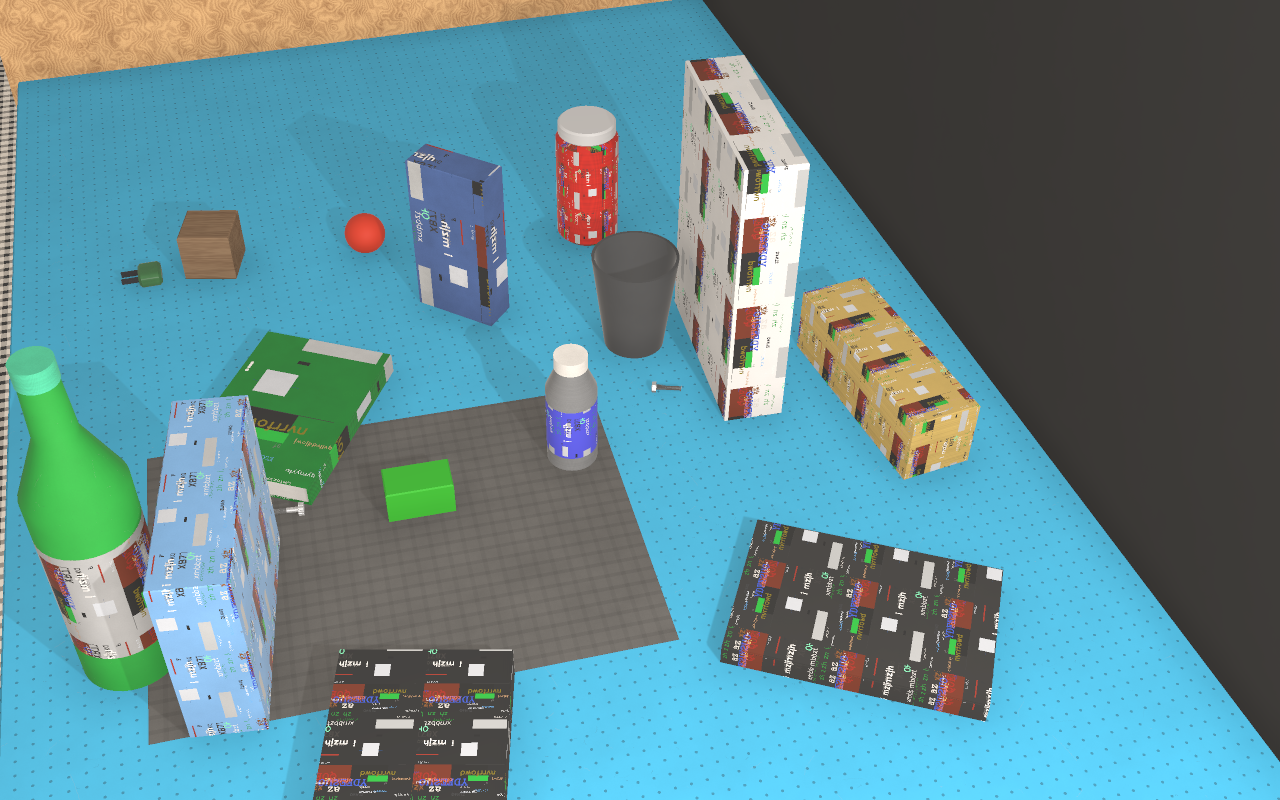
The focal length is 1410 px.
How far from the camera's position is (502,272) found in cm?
140.9

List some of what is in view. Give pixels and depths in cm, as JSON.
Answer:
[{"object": "cube", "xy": [211, 244], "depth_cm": 144.6}, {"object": "bottle", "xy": [85, 530], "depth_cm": 96.8}]

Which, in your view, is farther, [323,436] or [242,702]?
[323,436]

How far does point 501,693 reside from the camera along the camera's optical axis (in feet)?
3.446

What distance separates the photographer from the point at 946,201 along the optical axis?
1.396 m

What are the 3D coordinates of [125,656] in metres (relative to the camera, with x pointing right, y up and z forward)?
(-0.387, -0.193, 1.058)

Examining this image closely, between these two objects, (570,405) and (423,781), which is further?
(570,405)

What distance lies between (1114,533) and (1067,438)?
0.316 feet

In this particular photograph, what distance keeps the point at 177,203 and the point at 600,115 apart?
0.498m

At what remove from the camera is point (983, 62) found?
50.32 inches

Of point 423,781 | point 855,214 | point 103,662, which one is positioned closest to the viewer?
point 423,781

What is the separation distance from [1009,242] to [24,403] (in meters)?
0.845

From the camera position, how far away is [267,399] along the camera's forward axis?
130.5 centimetres

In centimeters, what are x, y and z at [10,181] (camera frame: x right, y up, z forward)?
(-130.7, 45.4, 291.8)

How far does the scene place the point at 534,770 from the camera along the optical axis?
3.404 ft

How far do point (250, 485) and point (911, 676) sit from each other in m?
0.527

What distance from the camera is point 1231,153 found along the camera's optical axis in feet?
3.215

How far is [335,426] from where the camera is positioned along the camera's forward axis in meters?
1.280
